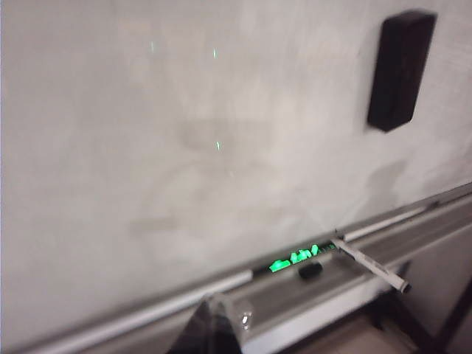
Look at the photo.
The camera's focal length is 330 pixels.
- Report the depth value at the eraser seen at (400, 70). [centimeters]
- 34.9 cm.
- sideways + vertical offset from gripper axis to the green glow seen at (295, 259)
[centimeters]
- Right 8.3 cm and down 26.1 cm.
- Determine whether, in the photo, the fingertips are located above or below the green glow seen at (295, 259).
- Below.
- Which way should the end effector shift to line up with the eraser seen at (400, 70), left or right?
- Right.
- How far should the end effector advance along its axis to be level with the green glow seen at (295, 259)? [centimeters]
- 30.4 cm.
